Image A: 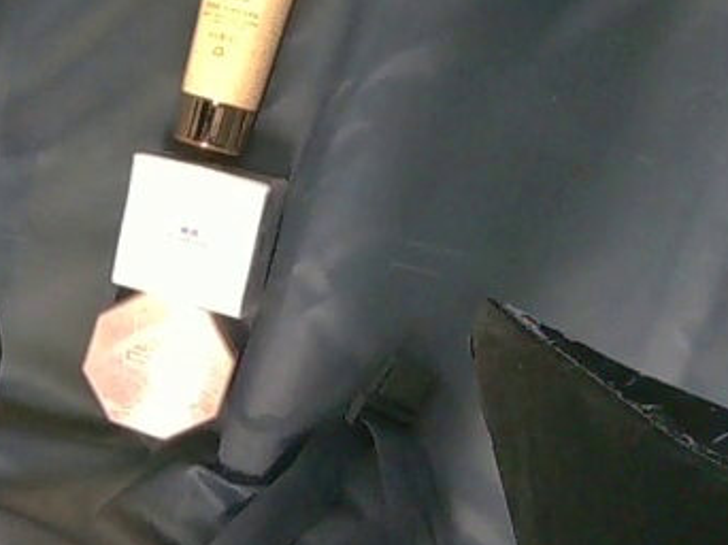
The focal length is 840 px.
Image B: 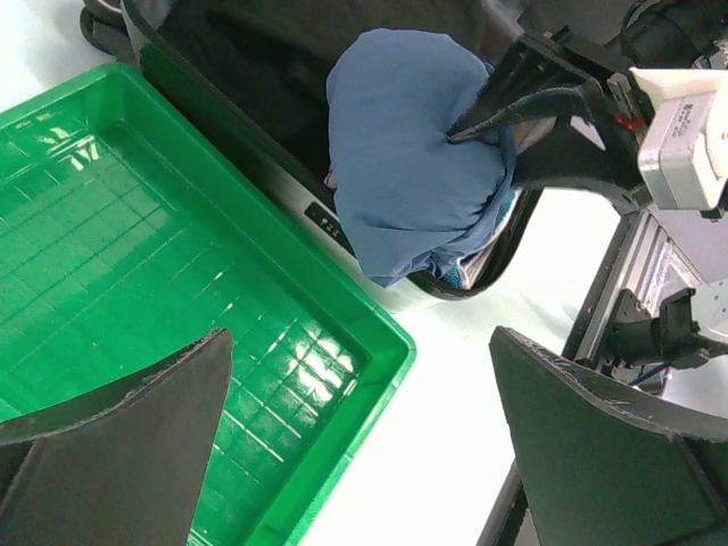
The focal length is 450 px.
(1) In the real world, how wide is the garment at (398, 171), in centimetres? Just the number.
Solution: 13.4
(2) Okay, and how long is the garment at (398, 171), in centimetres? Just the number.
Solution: 19.0
